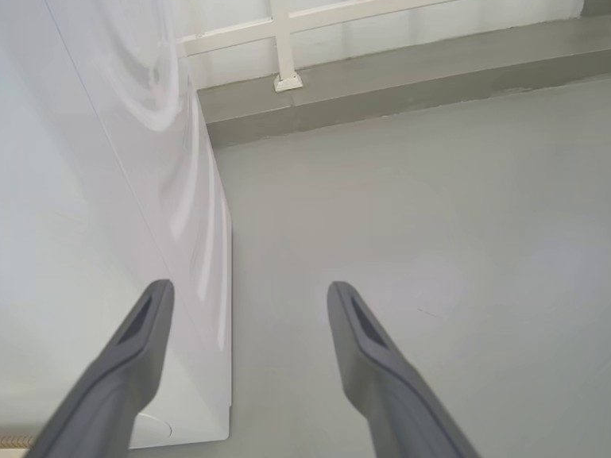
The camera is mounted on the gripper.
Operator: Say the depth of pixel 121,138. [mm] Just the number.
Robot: 270
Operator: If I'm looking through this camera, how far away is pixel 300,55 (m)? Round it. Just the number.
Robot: 1.23
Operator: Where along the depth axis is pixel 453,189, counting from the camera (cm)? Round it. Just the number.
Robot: 84
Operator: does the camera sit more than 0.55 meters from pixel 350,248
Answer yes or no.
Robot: yes
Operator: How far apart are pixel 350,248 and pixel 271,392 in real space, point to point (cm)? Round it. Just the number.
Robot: 31
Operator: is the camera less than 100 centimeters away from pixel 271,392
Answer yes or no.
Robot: yes
